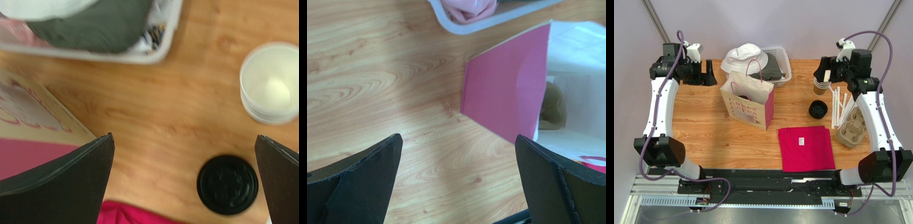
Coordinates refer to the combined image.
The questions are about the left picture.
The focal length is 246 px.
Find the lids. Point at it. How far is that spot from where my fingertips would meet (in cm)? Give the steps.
Where the fingertips would meet: pixel (183, 140), depth ~ 14.9 cm
Lids: pixel (227, 184), depth ~ 37.2 cm
Forward = object depth - fingertip depth = 37.2 - 14.9 = 22.3 cm
Right of the fingertips ~ 6.6 cm
Down from the fingertips ~ 9.2 cm
Distance = sqrt(forward**2 + right**2 + down**2) = sqrt(22.3**2 + 6.6**2 + 9.2**2) = 25.0 cm
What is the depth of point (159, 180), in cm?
43.7
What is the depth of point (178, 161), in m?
0.438
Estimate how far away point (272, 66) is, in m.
0.325
